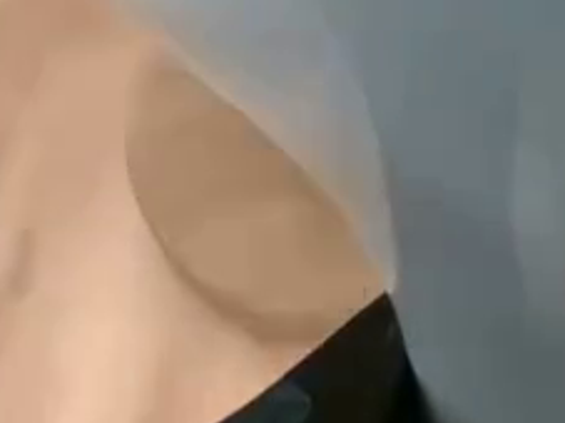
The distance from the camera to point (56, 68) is 0.34 m.
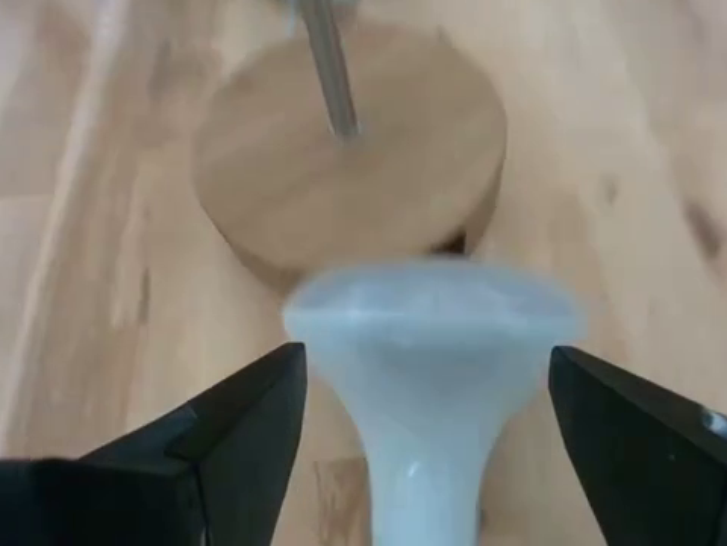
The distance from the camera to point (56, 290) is 0.24 m.
